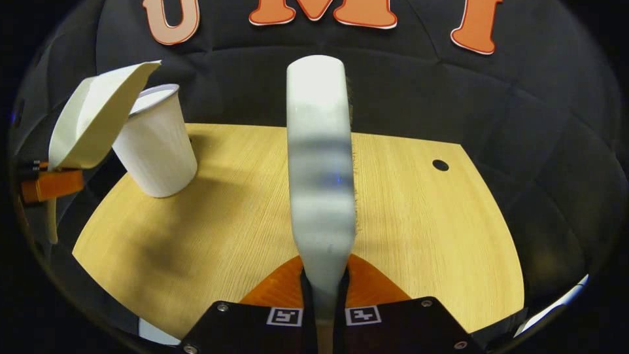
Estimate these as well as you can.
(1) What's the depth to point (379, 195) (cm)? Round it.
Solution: 39
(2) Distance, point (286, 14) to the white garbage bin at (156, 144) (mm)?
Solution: 404
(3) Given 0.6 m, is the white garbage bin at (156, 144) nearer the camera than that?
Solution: yes
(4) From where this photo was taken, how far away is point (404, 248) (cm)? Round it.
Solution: 30
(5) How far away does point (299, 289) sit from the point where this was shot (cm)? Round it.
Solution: 10
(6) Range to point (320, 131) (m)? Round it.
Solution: 0.10
